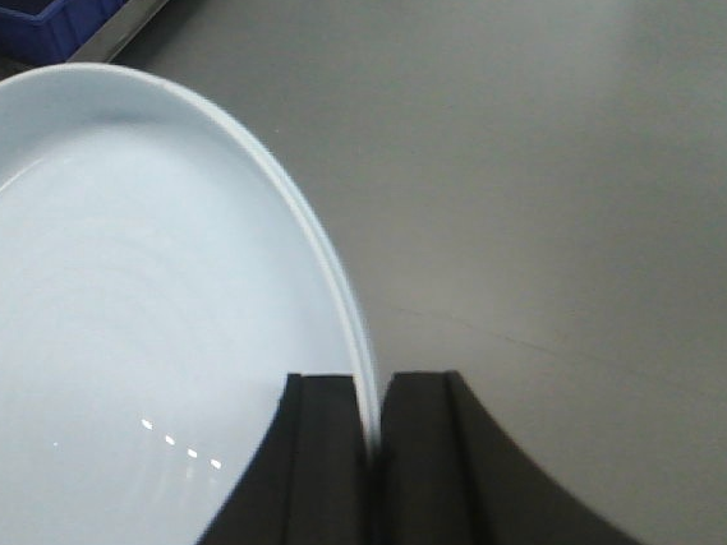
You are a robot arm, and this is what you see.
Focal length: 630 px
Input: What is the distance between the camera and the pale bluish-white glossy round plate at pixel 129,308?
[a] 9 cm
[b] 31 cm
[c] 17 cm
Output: [c]
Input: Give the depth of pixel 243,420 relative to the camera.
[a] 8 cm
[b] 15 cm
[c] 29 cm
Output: [b]
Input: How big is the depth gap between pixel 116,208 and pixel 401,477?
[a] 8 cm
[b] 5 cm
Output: [a]
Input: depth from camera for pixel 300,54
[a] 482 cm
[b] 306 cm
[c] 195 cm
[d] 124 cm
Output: [c]
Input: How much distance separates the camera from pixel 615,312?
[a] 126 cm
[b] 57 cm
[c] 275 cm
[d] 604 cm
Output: [a]
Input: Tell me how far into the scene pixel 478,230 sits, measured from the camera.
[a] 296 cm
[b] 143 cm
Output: [b]
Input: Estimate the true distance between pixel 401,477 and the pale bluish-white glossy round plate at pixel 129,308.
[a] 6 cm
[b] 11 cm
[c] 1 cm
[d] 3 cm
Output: [b]
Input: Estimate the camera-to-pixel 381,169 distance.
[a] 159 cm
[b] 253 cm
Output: [a]
